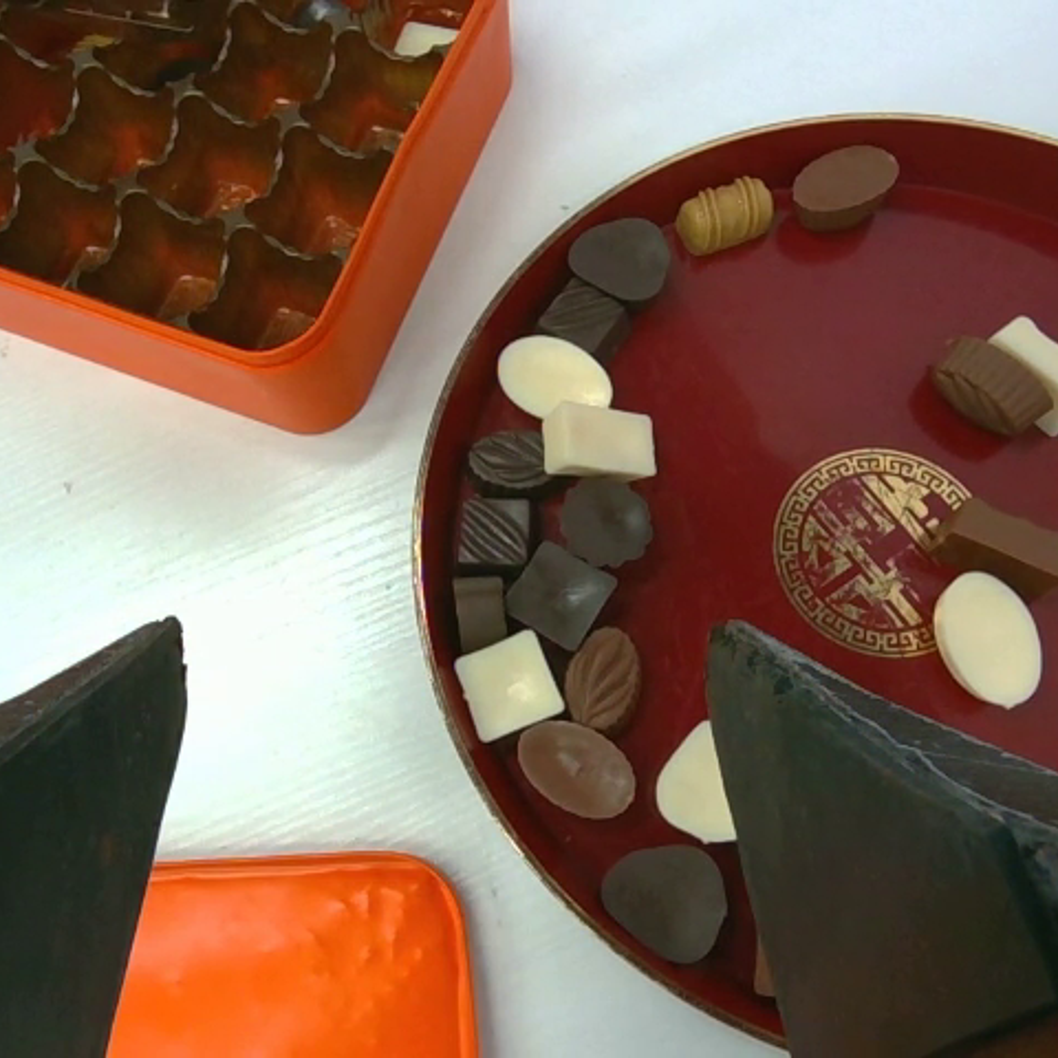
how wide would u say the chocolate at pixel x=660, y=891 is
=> 1.3 inches
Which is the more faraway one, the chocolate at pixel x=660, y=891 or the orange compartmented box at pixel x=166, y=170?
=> the orange compartmented box
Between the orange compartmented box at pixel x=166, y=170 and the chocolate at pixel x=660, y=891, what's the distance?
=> 11.4 inches
